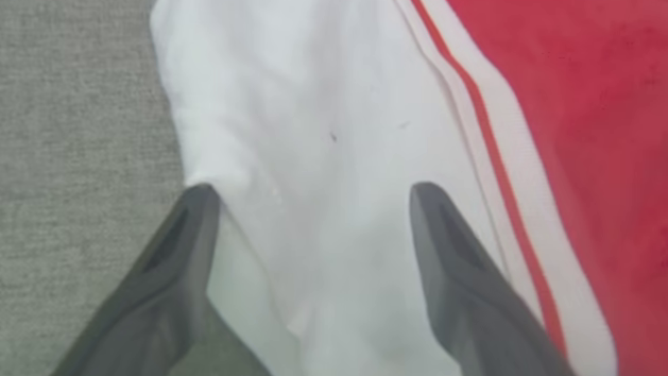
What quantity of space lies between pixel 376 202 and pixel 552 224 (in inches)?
1.83

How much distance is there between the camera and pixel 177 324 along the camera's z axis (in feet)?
0.264

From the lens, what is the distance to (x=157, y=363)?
75 mm

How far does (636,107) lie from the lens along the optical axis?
15.5cm

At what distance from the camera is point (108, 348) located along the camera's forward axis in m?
0.068

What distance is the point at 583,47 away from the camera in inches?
6.53

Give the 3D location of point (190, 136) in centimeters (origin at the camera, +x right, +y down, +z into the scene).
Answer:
(-3.3, -1.2, 11.8)

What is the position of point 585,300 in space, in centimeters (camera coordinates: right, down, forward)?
(6.1, 2.7, 12.7)

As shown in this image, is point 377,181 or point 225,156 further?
point 377,181

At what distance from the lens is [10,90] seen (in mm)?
132

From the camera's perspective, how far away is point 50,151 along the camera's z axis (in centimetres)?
12.8

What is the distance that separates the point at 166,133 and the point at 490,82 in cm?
9.3

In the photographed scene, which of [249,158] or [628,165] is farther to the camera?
[628,165]

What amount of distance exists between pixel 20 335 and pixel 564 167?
142mm

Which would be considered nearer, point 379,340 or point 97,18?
point 379,340

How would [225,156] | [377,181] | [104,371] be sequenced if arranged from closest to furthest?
[104,371]
[225,156]
[377,181]

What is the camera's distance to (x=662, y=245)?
0.141 m

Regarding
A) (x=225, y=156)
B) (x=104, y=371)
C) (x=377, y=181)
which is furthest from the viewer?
(x=377, y=181)

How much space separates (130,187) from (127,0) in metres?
0.059

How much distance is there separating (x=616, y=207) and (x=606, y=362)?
44 millimetres

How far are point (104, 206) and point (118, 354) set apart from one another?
6.6cm

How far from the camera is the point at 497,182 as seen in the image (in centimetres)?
13.9

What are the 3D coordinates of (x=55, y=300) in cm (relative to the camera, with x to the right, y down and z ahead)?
(-6.3, 2.5, 11.7)
